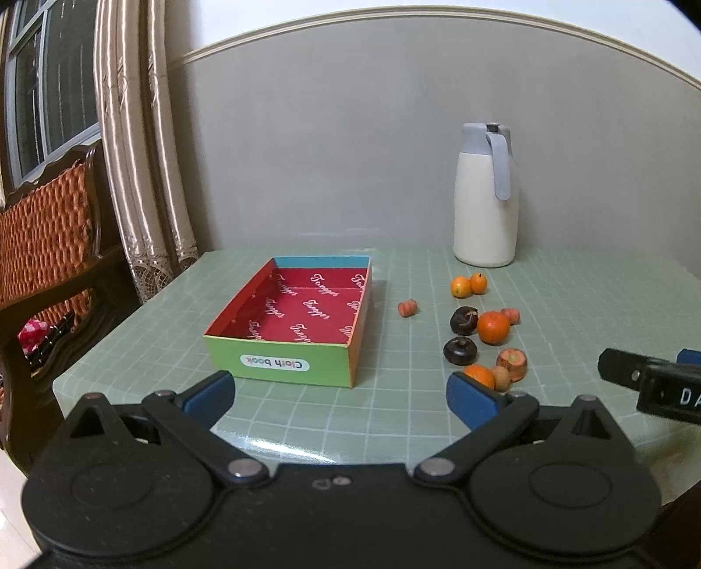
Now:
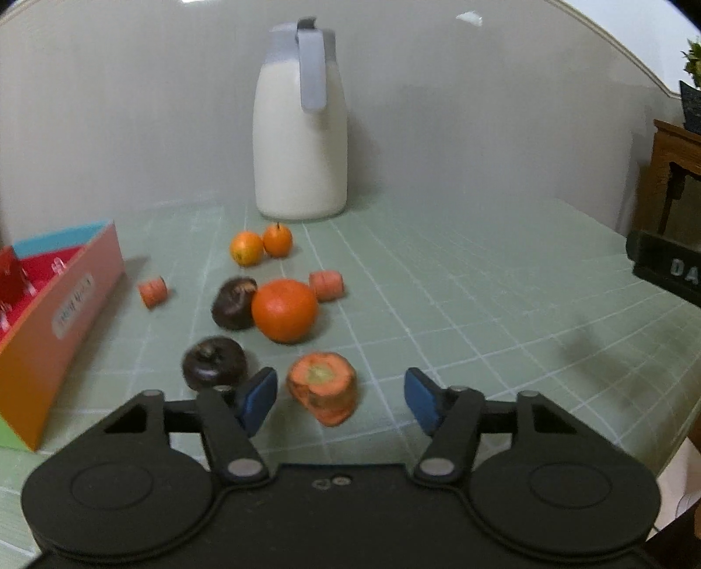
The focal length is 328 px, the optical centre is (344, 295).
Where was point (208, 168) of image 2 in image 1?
[413, 216]
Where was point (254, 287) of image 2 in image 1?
[476, 313]
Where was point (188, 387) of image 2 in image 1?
[449, 362]
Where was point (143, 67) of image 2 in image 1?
[358, 129]
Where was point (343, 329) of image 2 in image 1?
[518, 341]
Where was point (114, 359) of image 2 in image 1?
[393, 343]
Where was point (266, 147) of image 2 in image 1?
[466, 215]
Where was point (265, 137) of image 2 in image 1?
[466, 208]
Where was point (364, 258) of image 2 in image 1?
[527, 300]
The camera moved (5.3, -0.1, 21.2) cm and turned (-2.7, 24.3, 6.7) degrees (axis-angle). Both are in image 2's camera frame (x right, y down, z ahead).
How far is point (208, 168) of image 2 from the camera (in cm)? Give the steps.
In image 1: (413, 216)
Lens distortion: too large to triangulate
Estimated depth ~ 47.4 cm
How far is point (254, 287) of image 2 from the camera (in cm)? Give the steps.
In image 1: (476, 313)
Lens distortion: too large to triangulate
Estimated depth ~ 21.3 cm
